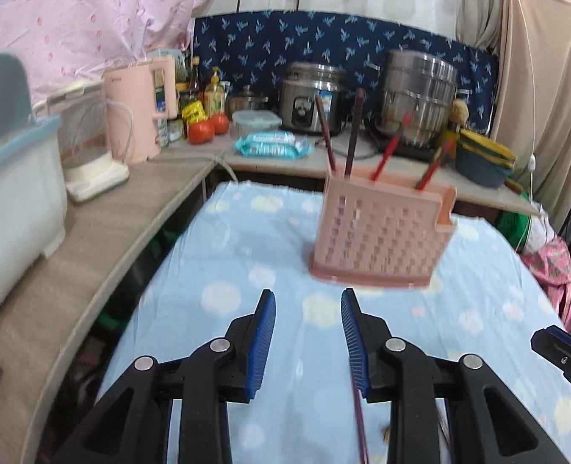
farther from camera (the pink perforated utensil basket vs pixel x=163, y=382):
The pink perforated utensil basket.
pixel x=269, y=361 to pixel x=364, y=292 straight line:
0.159 metres.
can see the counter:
Yep.
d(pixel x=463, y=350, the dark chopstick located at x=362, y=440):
0.175 metres.
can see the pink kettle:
Yep.
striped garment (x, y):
No striped garment in this image.
